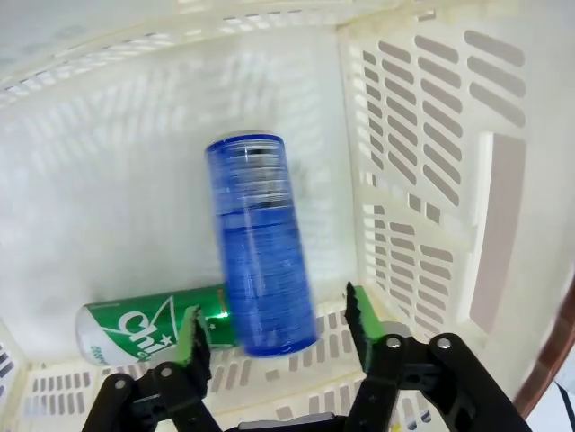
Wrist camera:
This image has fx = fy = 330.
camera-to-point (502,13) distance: 3 in
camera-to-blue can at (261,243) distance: 8 in
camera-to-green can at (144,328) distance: 8 in
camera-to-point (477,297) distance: 6 in
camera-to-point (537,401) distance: 4 in
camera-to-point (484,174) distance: 5 in
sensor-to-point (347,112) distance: 9 in
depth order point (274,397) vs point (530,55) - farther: point (274,397)
